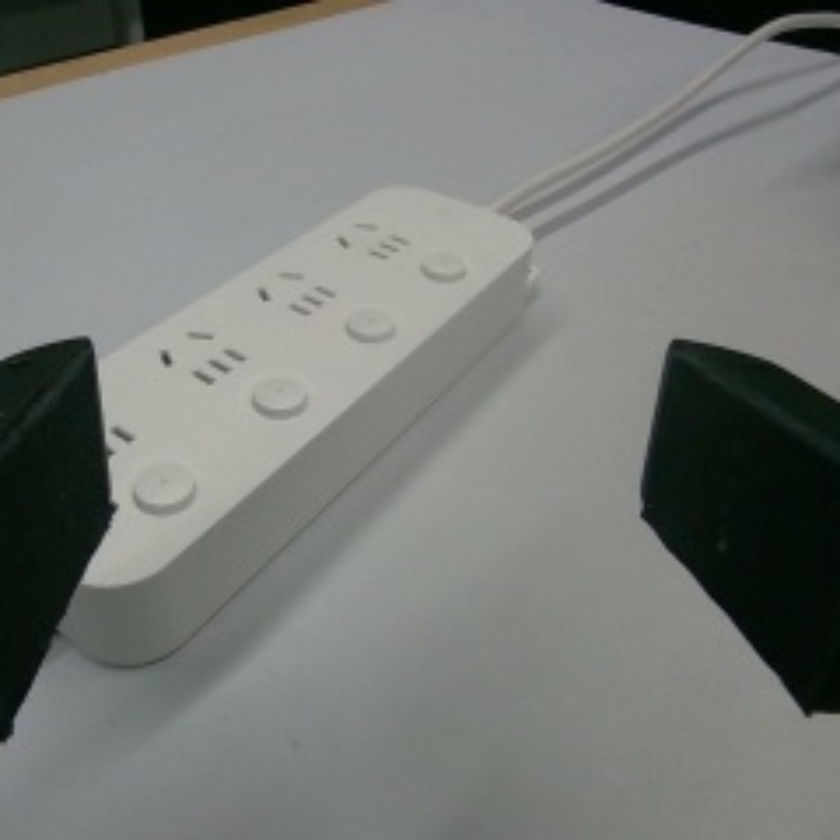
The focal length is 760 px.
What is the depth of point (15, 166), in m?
0.394
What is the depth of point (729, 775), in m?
0.161
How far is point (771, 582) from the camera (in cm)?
8.4
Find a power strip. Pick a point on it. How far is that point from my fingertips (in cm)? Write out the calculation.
Where the fingertips would meet: at (393, 434), depth: about 11.2 cm
Power strip: at (271, 386), depth: about 20.6 cm
Forward = object depth - fingertip depth = 20.6 - 11.2 = 9.4 cm
Right of the fingertips: about -2.5 cm
Down from the fingertips: about -1.1 cm
Distance = sqrt(forward^2 + right^2 + down^2) = sqrt(9.4^2 + (-2.5)^2 + (-1.1)^2) = 9.8 cm
